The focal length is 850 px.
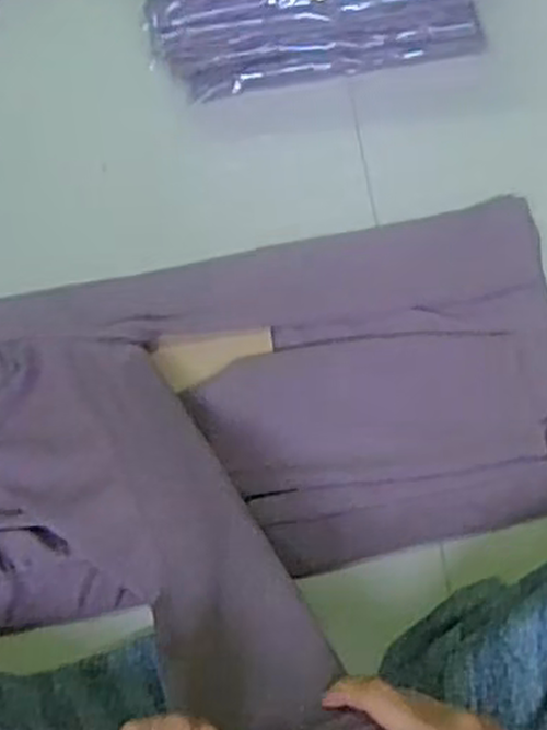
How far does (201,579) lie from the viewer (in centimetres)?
52.9

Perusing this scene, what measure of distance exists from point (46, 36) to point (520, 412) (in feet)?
1.871

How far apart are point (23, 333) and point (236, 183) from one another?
25.2 centimetres

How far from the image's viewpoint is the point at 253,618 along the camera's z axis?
47.6 centimetres

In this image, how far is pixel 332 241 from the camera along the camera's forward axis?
0.711m

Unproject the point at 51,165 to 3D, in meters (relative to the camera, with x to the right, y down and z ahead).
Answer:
(-0.199, -0.179, 0.797)

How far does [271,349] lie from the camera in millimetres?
671

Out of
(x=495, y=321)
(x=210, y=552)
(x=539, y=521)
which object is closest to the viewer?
(x=210, y=552)

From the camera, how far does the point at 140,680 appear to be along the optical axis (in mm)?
555

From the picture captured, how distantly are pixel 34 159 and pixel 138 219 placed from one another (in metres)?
0.107

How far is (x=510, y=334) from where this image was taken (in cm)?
64.9

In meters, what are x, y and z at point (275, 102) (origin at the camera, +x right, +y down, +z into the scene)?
(0.003, -0.239, 0.799)

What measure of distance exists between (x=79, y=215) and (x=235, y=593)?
42.6cm

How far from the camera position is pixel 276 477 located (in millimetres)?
605

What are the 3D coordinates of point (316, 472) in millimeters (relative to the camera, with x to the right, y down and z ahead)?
(32, 78, 614)

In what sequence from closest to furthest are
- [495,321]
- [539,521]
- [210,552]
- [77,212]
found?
[210,552], [539,521], [495,321], [77,212]

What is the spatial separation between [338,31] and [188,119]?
0.502ft

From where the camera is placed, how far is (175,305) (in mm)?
695

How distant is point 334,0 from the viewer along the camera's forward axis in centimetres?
72.0

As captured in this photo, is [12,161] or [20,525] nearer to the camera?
[20,525]

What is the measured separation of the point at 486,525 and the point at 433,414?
93 mm

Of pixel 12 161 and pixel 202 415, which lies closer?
pixel 202 415

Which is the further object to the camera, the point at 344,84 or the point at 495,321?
the point at 344,84
